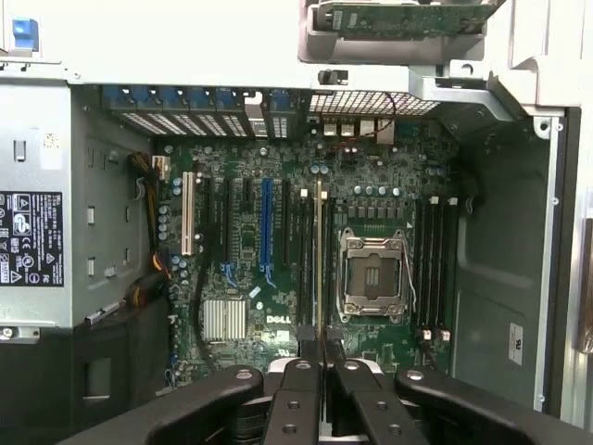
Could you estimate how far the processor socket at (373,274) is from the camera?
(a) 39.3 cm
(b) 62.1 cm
a
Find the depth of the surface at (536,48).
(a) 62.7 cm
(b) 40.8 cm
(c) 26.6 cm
b
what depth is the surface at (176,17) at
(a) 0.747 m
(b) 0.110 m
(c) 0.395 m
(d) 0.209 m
c
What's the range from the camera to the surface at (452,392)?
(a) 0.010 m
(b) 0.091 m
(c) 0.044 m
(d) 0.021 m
b
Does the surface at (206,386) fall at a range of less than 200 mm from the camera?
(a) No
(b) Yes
b
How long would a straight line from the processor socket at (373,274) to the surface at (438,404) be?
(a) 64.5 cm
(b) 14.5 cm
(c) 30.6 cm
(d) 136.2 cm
c
